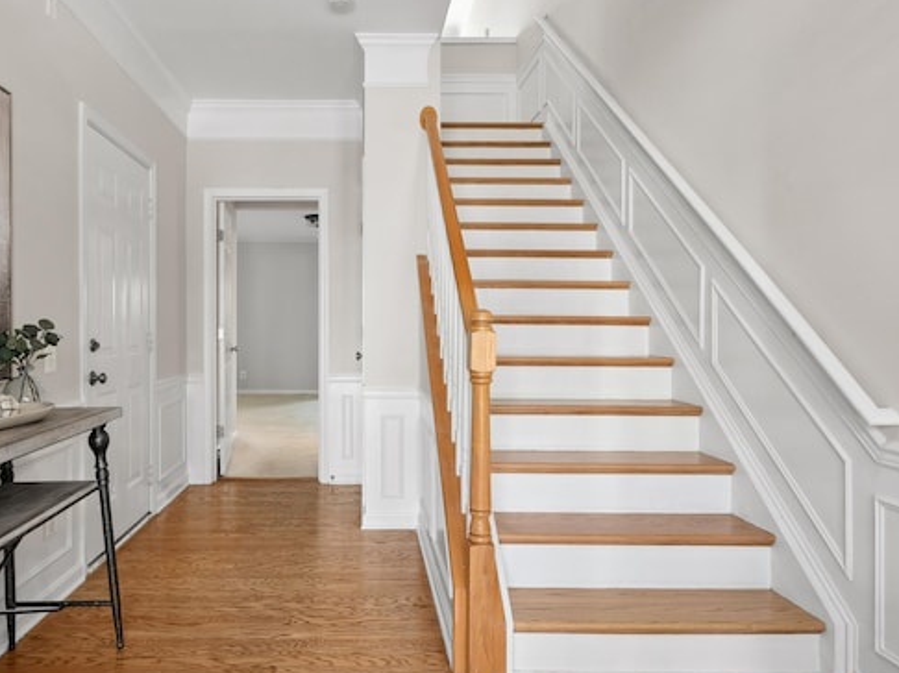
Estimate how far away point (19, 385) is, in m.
2.260
